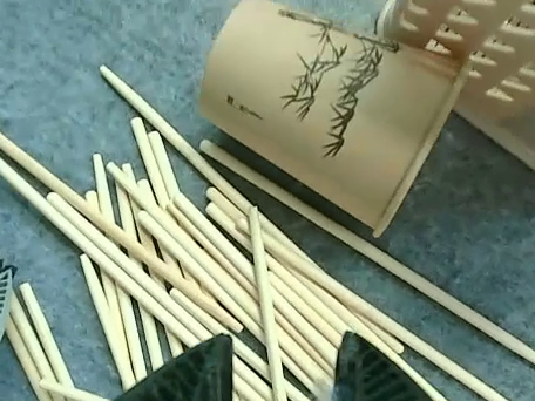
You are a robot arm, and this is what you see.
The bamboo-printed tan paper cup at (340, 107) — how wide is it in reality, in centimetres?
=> 5.6 cm, roughly.
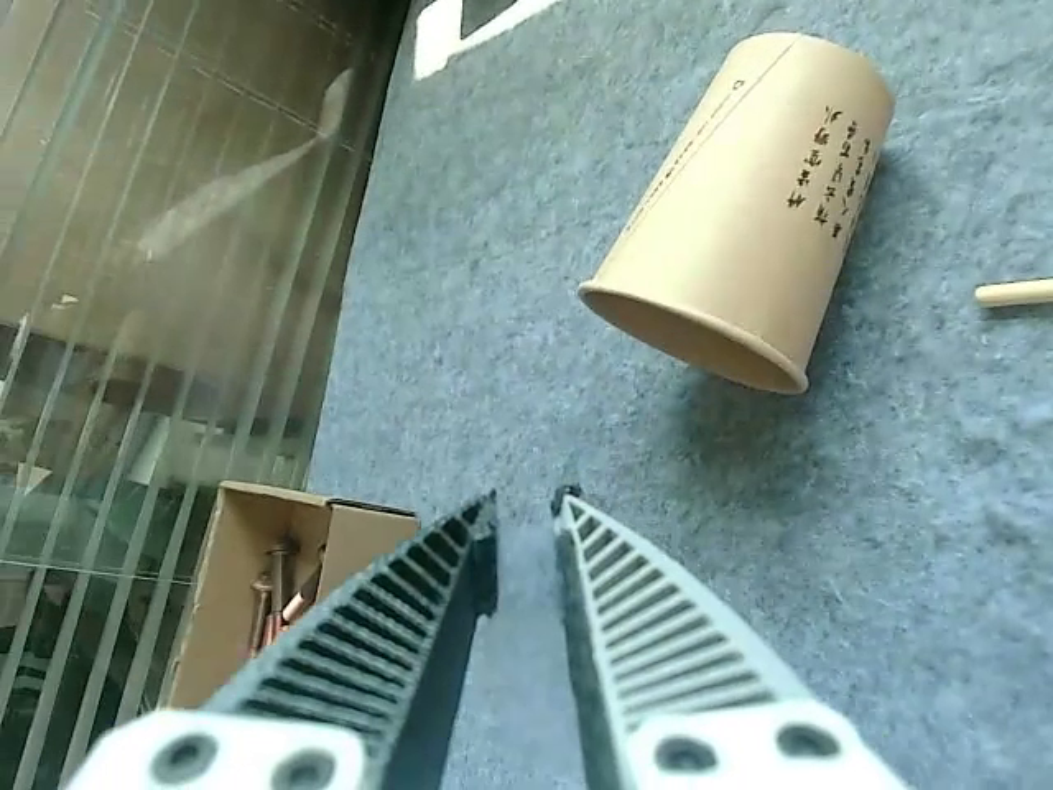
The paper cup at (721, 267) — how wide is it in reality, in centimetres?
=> 5.6 cm, roughly.
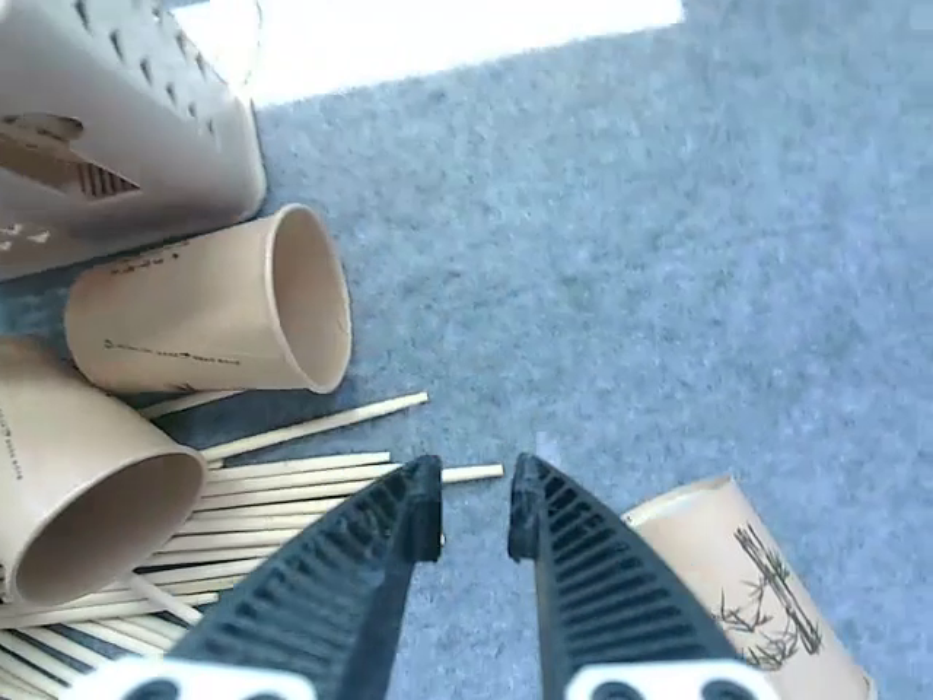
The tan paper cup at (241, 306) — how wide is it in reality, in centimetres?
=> 5.6 cm, roughly.
